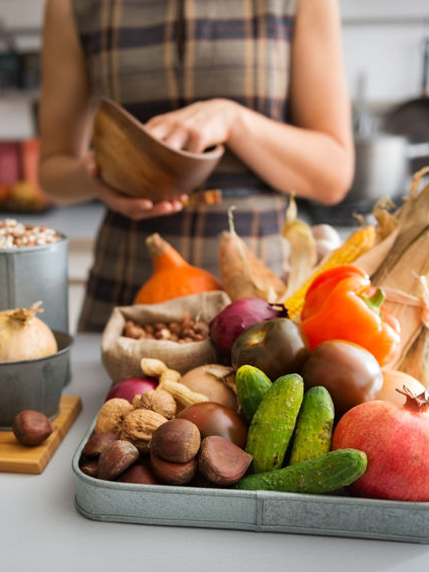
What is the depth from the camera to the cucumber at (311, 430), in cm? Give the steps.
Opposite edges: (321, 386), (306, 460)
True size across the line of sight ≈ 6.2 cm
Size in pixels = √((321 - 306)² + (460 - 386)²) = 76 px
Focal length ≈ 810 px
Depth = focal length × true size / size in pixels = 810 × 6.2 / 76 = 66.1 cm
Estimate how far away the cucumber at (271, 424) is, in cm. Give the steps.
Opposite edges: (289, 374), (259, 473)
True size across the line of sight ≈ 8.5 cm
Size in pixels = √((289 - 259)² + (473 - 374)²) = 103 px
Depth = focal length × true size / size in pixels = 810 × 8.5 / 103 = 66.8 cm
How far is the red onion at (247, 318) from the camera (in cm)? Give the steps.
Opposite edges: (216, 349), (282, 304)
True size across the line of sight ≈ 8.4 cm
Size in pixels = √((282 - 216)² + (349 - 304)²) = 80 px
Depth = focal length × true size / size in pixels = 810 × 8.4 / 80 = 85.0 cm
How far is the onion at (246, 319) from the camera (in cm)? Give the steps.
Opposite edges: (215, 348), (282, 304)
True size across the line of sight ≈ 8.4 cm
Size in pixels = √((282 - 215)² + (348 - 304)²) = 80 px
Depth = focal length × true size / size in pixels = 810 × 8.4 / 80 = 85.0 cm
